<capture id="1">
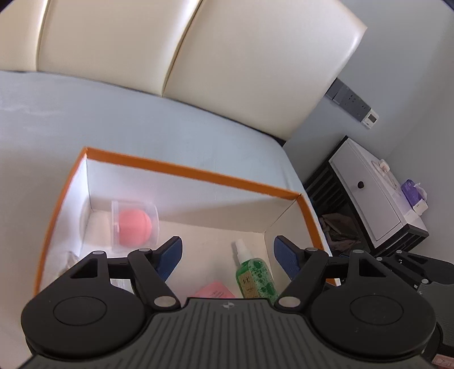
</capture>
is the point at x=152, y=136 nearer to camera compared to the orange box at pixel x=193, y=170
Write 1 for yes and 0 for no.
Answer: 0
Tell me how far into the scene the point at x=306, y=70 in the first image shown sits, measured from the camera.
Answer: Estimated at 54.3 cm.
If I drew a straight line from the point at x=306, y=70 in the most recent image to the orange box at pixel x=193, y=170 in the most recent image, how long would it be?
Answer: approx 52.9 cm
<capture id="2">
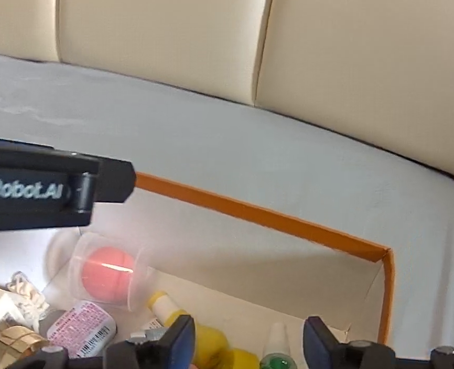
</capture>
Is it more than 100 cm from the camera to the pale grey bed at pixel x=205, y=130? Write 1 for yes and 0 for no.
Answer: 0
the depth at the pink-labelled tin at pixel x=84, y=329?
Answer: Roughly 27.6 cm from the viewpoint.
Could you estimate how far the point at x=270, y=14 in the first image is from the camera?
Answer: 41.3 cm or so.
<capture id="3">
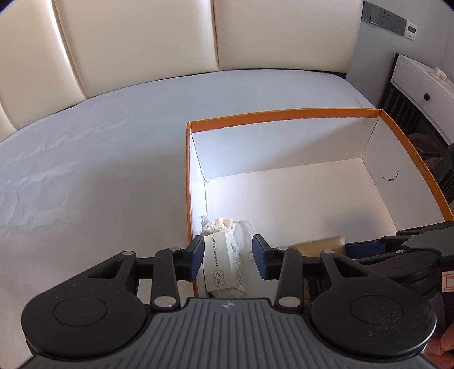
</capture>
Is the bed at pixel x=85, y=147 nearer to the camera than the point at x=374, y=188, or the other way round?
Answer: Should be the point at x=374, y=188.
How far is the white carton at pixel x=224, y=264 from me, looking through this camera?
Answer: The depth is 18.4 cm.
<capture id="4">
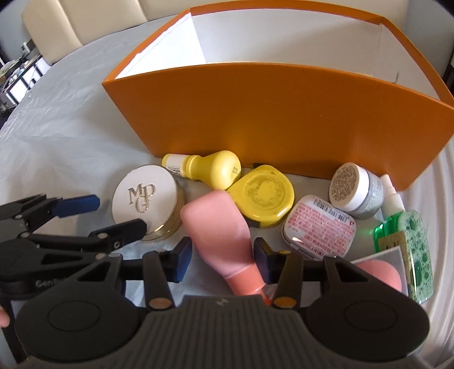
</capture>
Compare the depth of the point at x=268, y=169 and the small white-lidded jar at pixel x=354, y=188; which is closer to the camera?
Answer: The closer one is the small white-lidded jar at pixel x=354, y=188.
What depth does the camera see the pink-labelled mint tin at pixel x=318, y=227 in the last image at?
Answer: Estimated at 15.6 cm.
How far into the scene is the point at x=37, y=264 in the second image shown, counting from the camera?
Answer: Roughly 35.1 cm from the viewpoint.
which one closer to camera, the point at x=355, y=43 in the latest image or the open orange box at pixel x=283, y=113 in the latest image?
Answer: The nearer one is the open orange box at pixel x=283, y=113 in the latest image.
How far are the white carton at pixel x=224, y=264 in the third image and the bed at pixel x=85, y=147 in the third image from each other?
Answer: About 45.4 cm.
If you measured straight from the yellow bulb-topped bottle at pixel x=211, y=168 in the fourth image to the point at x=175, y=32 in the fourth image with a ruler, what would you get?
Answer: Roughly 21.2 cm in a straight line.
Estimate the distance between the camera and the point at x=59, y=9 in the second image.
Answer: Maybe 75.8 cm.
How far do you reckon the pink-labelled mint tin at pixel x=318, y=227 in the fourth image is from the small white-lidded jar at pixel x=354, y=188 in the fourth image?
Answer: About 4.2 cm.
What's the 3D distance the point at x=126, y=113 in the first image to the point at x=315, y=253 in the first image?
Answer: About 51.4 cm, straight-line.
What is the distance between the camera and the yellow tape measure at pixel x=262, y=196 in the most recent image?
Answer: Estimated at 17.7 cm.
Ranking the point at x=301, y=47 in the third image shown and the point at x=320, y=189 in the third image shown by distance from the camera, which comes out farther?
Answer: That would be the point at x=301, y=47 in the third image shown.
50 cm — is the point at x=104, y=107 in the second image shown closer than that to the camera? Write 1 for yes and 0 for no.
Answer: 0
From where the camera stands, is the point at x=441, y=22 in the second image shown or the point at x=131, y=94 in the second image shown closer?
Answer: The point at x=441, y=22 in the second image shown is closest.
